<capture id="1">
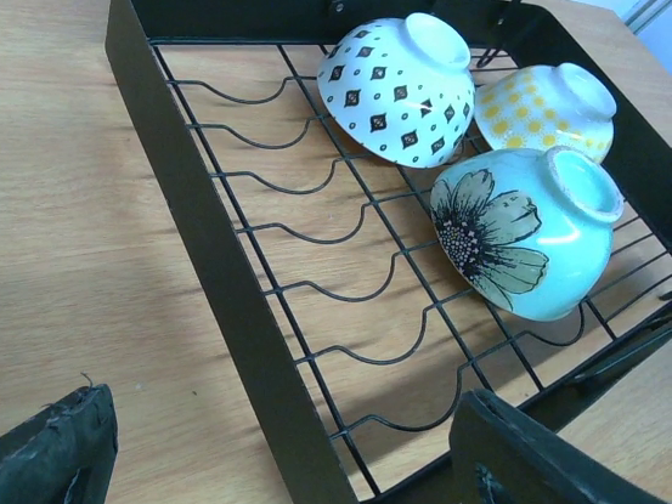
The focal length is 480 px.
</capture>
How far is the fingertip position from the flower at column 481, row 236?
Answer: 0.215 m.
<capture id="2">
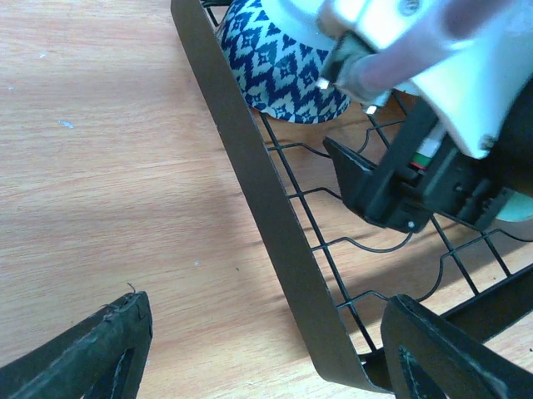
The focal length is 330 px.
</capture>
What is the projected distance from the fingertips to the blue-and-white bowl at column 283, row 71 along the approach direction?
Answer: 0.145 m.
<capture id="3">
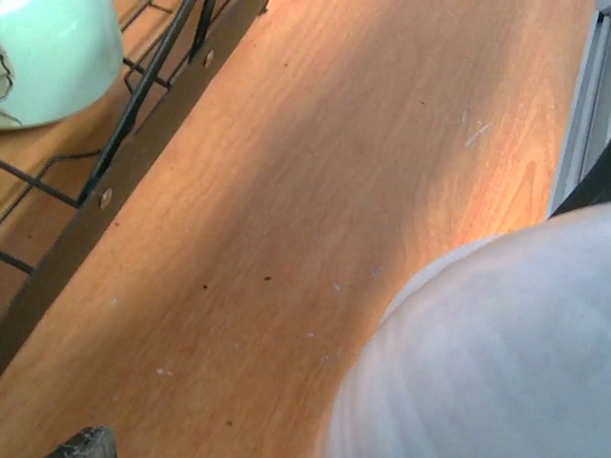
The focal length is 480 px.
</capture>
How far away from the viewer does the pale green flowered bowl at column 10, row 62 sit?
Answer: 0.183 m.
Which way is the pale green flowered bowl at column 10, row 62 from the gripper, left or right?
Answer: Left.
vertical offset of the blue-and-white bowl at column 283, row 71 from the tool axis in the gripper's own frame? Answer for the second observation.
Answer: 0.055 m up.
